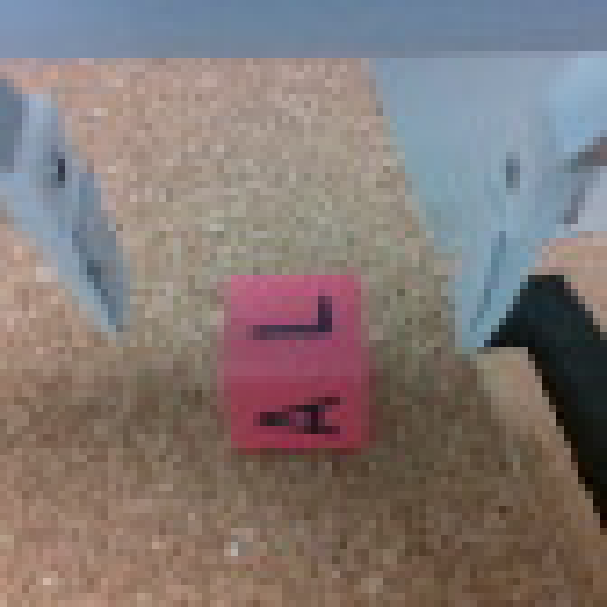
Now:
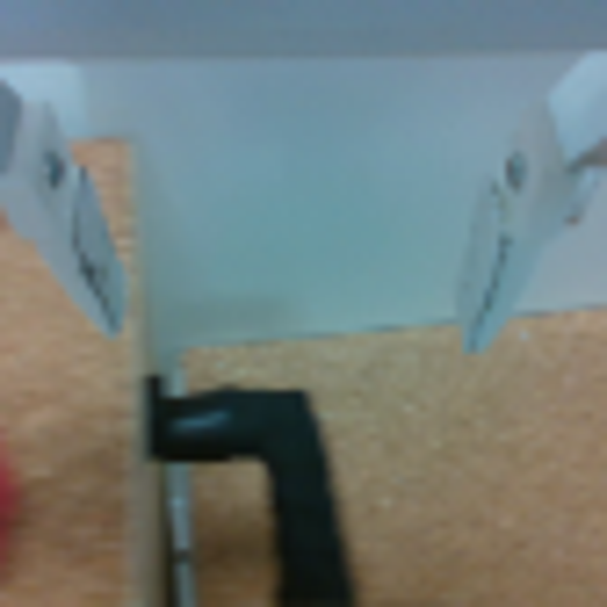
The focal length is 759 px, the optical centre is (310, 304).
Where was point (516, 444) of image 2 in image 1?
out of view
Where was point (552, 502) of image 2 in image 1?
out of view
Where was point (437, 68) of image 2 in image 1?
out of view
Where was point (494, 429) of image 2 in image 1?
out of view
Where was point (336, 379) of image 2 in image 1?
hidden
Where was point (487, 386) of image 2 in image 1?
out of view
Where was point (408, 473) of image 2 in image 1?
out of view
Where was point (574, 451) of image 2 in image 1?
out of view
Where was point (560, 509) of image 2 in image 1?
out of view
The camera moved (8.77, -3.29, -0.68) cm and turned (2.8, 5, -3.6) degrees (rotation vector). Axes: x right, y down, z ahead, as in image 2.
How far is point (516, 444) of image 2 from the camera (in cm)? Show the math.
Same point in image 1: out of view, so can't triangulate
Depth by eye ≈ 52.8 cm
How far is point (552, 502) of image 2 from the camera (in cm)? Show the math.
Same point in image 1: out of view, so can't triangulate
Depth by eye ≈ 50.1 cm
